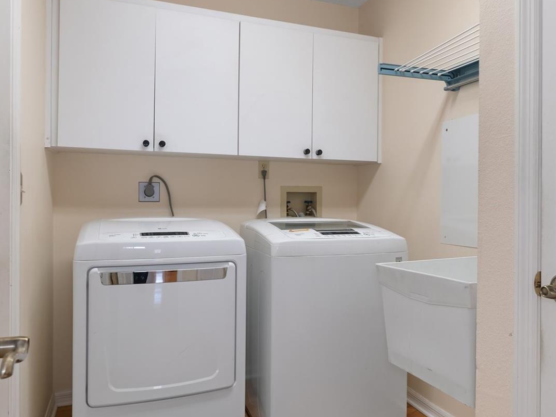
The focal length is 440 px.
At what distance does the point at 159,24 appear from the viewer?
2.21 meters

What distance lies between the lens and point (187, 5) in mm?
2432

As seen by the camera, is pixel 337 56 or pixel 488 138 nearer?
pixel 488 138

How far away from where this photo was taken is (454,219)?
204cm

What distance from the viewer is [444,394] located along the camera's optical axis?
7.06ft

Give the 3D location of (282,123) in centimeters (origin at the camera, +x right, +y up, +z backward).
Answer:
(3, 46, -242)

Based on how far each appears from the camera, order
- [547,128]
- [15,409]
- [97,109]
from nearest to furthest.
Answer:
[547,128]
[15,409]
[97,109]

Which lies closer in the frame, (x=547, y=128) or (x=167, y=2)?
(x=547, y=128)

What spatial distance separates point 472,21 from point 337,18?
1125 millimetres

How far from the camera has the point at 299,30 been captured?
2.43m

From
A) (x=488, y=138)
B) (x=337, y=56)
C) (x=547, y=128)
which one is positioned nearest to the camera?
(x=547, y=128)

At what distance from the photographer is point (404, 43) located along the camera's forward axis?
95.1 inches

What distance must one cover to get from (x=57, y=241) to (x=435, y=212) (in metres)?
1.96

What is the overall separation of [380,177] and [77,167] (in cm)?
169

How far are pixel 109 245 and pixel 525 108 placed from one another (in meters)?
1.51

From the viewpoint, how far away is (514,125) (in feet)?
3.39

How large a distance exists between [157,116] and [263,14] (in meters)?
1.00

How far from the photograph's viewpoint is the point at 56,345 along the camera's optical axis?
2.41m

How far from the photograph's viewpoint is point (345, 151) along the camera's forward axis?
256 centimetres

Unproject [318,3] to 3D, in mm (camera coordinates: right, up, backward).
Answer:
(265, 1303, -2805)

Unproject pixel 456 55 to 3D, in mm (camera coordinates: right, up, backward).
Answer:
(844, 718, -2031)

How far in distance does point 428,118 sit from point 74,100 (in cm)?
171
